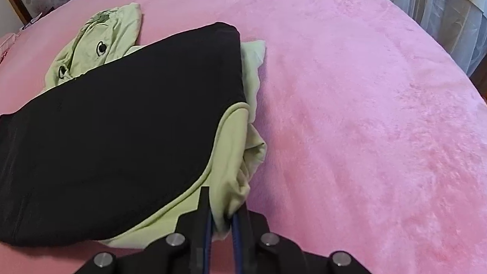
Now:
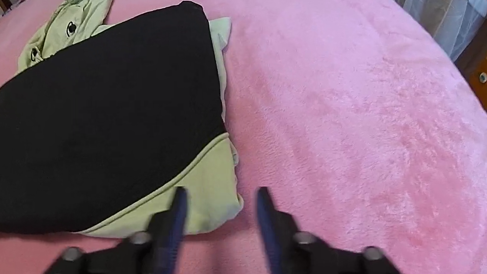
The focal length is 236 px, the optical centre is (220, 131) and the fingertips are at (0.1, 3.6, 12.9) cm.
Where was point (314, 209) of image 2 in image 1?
[354, 232]
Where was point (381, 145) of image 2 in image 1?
[411, 170]
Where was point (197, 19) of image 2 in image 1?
[231, 41]
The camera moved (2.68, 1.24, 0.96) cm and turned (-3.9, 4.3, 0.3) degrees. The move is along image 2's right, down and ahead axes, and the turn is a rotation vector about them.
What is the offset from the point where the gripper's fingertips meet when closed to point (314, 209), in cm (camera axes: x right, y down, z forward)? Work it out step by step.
Match in image 1: (354, 232)
Lens distortion: too large to triangulate
Estimated depth ≈ 16.1 cm
Right of the camera ≈ 7.1 cm
Down from the camera ≈ 5.9 cm
From the fingertips = (right, down, depth) - fingertips = (7.1, 5.9, 16.1) - (0.1, 3.6, 12.9) = (7.0, 2.3, 3.2) cm
Between the fingers? no
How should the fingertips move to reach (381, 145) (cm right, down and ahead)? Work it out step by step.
Match in image 1: (411, 170)
Lens distortion: too large to triangulate
Estimated depth ≈ 17.3 cm
Right of the camera ≈ 14.3 cm
Down from the camera ≈ 1.2 cm
From the fingertips = (right, down, depth) - fingertips = (14.3, 1.2, 17.3) - (0.1, 3.6, 12.9) = (14.2, -2.4, 4.4) cm
Between the fingers? no
